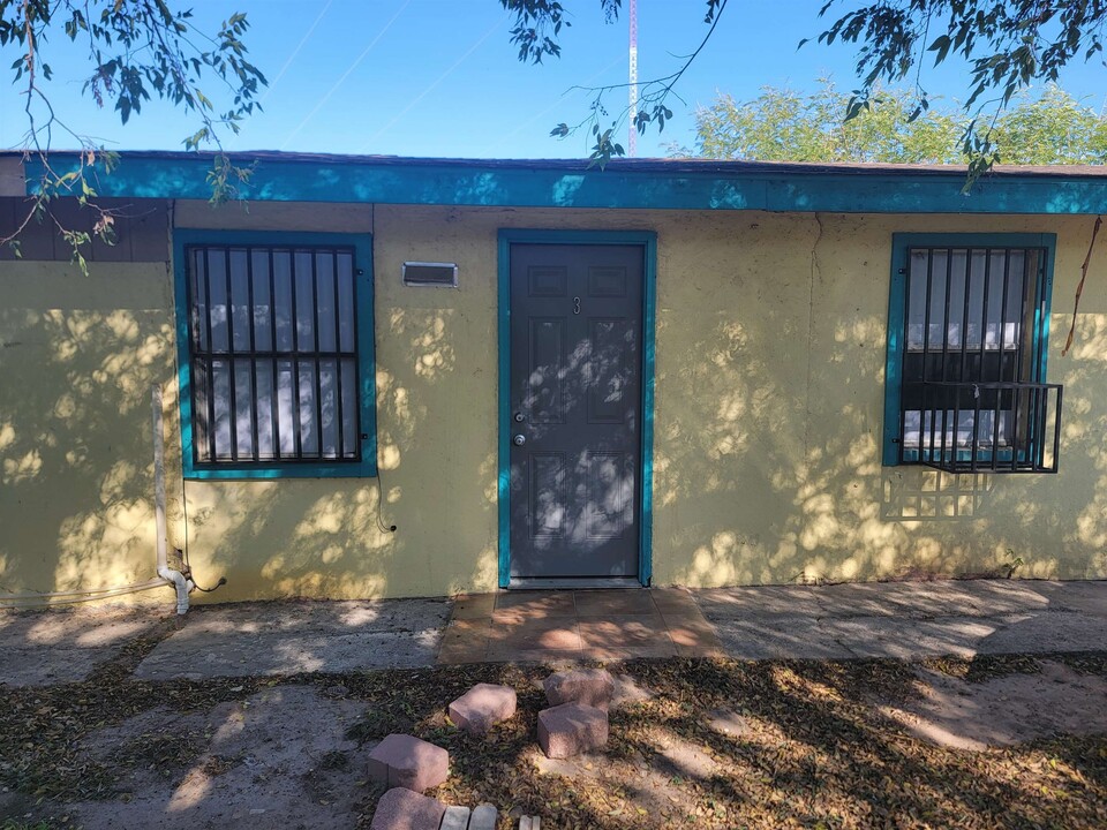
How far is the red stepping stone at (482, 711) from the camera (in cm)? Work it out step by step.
Endpoints: (452, 723), (514, 690)
True size ≈ 30.8 cm
Apparent size = √((514 − 452)² + (723 − 690)²) = 70 px
Focal length ≈ 700 px
Distance = focal length × true size / apparent size = 700 × 30.8 / 70 = 308.0 cm
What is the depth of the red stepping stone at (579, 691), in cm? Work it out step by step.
Endpoints: (543, 686), (615, 689)
True size ≈ 32.7 cm
Apparent size = √((615 − 543)² + (689 − 686)²) = 72 px
Distance = focal length × true size / apparent size = 700 × 32.7 / 72 = 317.9 cm
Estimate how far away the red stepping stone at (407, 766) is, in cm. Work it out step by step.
Endpoints: (366, 763), (449, 763)
True size ≈ 31.1 cm
Apparent size = 449 − 366 = 83 px
Distance = focal length × true size / apparent size = 700 × 31.1 / 83 = 262.3 cm
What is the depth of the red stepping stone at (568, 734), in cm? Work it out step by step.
Endpoints: (537, 731), (608, 731)
True size ≈ 29.3 cm
Apparent size = 608 − 537 = 71 px
Distance = focal length × true size / apparent size = 700 × 29.3 / 71 = 288.9 cm
